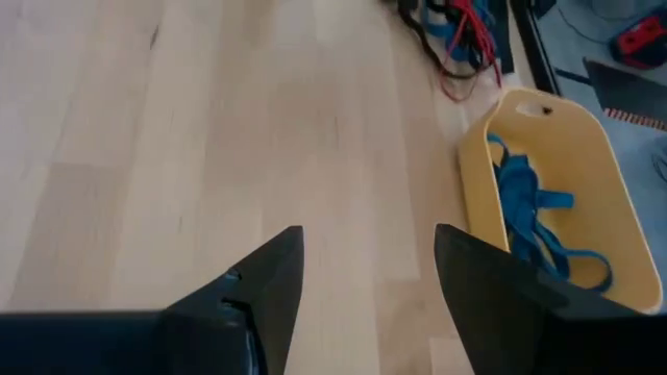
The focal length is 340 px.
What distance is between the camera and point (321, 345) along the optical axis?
24.6cm

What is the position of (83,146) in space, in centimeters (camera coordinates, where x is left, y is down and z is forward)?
(17.2, -2.7, 23.2)

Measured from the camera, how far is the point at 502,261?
7.6 centimetres

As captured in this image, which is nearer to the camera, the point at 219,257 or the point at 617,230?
the point at 219,257

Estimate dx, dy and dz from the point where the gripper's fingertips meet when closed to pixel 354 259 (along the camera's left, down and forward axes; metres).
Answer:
(-0.008, 0.043, 0.171)

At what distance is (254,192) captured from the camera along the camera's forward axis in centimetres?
26.8

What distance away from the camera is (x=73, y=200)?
0.718 feet

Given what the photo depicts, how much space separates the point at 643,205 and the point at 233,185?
107.47 inches

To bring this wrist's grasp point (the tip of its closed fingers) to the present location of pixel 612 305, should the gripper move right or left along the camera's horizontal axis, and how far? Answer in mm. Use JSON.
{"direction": "right", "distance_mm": 39}

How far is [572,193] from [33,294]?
0.468 meters

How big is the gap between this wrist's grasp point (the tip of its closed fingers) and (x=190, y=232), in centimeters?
17.2

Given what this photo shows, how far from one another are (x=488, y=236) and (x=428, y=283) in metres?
0.069

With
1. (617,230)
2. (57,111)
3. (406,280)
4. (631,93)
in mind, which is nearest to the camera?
(57,111)

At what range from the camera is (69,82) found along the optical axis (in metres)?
0.243

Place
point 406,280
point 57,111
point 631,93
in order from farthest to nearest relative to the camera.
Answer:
point 631,93 > point 406,280 > point 57,111

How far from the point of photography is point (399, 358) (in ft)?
0.868

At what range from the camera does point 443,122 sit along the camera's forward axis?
37.9 centimetres

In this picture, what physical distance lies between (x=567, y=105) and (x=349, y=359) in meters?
0.324

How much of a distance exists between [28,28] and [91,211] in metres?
0.149

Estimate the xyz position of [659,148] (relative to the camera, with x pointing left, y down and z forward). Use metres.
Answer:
(-2.377, -0.270, 2.440)

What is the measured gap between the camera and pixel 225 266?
0.788 ft

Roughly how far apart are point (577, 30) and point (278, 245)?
3418 mm

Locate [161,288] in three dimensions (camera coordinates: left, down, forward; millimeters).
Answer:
(113, 67, 220)

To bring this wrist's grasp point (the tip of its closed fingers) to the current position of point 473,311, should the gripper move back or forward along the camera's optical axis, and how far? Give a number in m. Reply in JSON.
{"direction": "back", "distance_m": 0.028}

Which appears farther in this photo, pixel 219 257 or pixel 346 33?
pixel 346 33

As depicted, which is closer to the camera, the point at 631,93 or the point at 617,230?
the point at 617,230

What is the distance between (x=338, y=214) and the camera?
0.289 meters
